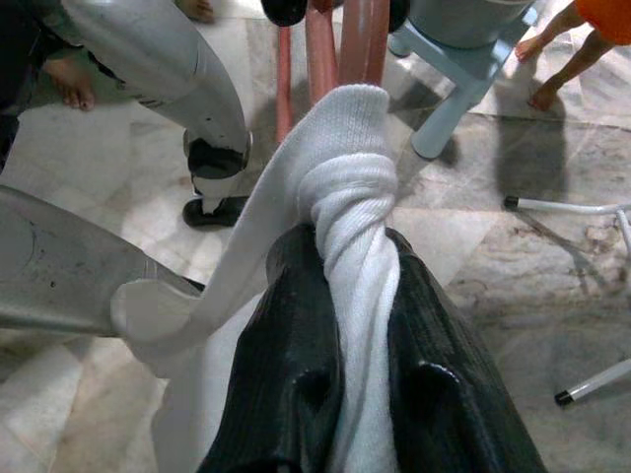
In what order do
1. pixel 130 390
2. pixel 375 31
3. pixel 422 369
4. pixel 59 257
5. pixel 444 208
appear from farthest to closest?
1. pixel 444 208
2. pixel 130 390
3. pixel 59 257
4. pixel 375 31
5. pixel 422 369

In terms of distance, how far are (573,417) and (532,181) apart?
591 millimetres

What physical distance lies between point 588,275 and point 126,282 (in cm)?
111.0

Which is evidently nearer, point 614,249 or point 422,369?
point 422,369

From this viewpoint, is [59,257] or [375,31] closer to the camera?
[375,31]

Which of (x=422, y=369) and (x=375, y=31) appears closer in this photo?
(x=422, y=369)

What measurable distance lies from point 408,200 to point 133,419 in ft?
2.598

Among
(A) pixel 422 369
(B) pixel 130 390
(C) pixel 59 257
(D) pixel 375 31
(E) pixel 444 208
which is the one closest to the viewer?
(A) pixel 422 369

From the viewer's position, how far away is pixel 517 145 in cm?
112.3

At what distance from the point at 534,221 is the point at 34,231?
43.35 inches

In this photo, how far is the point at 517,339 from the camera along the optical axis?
959mm

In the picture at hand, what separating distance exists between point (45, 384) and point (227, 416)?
3.268 feet

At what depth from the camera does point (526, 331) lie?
3.176ft

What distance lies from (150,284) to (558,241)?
1057 millimetres

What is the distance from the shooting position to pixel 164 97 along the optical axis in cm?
39.4

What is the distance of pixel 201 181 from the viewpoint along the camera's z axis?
0.622 metres

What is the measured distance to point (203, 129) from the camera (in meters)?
0.480

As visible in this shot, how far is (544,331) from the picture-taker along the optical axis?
975mm

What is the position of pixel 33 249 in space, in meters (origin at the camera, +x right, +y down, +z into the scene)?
(-0.203, 0.012, 0.287)

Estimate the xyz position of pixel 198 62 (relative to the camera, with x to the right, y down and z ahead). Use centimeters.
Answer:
(-11.2, -16.3, 38.3)

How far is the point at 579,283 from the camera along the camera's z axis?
3.376ft

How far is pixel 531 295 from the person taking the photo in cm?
99.8

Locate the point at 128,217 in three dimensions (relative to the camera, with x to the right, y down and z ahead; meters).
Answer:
(-0.440, -0.036, 0.942)
